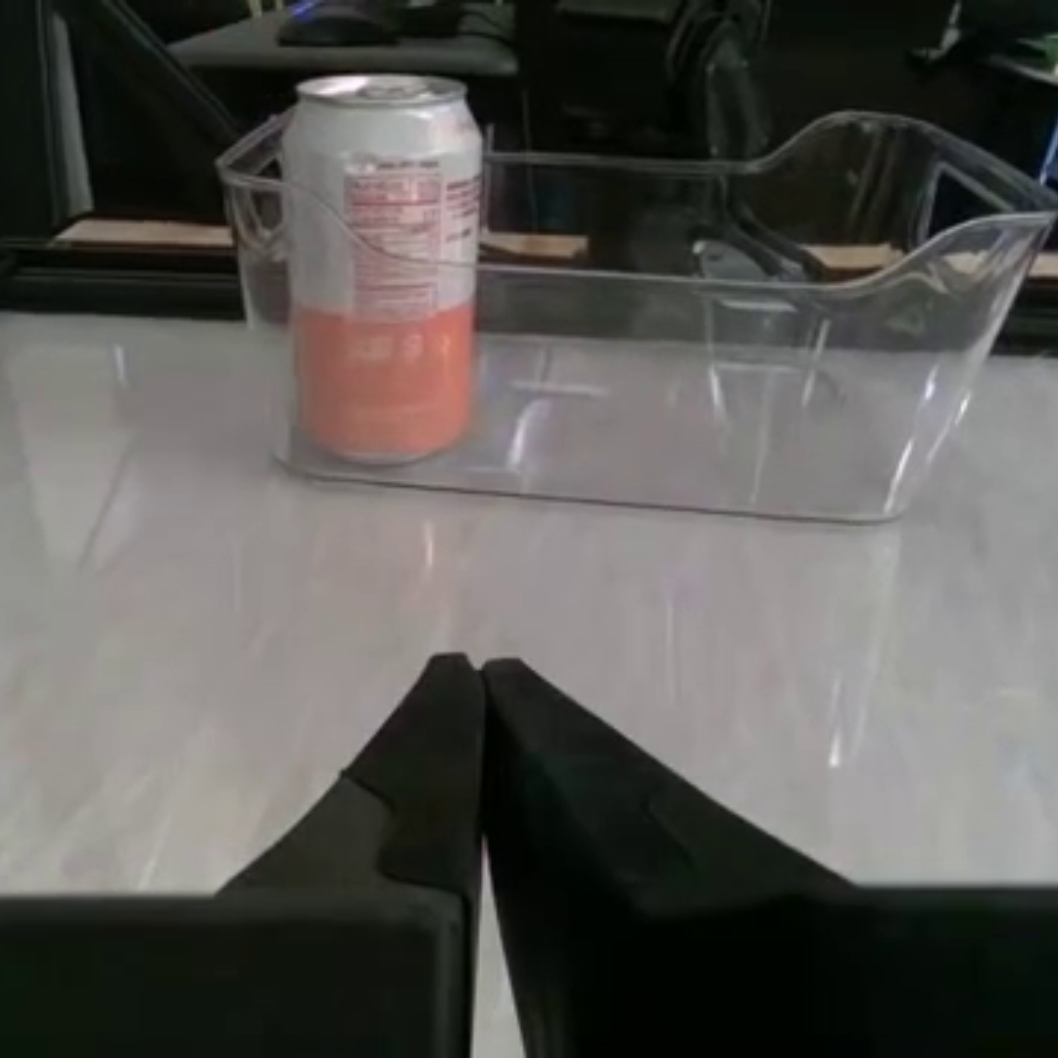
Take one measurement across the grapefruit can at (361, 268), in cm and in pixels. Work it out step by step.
Physical size ~ 5.7 cm
Edges: (289, 268), (471, 268)
Apparent size = 471 - 289 = 182 px
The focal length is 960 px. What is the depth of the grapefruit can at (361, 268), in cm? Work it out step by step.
Distance from the camera = focal length * physical size / apparent size = 960 * 5.7 / 182 = 30.1 cm
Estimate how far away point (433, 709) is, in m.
0.090
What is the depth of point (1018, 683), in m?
0.255
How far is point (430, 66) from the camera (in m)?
0.890
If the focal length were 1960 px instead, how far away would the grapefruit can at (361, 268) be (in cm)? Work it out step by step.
Distance from the camera = focal length * physical size / apparent size = 1960 * 5.7 / 182 = 61.4 cm
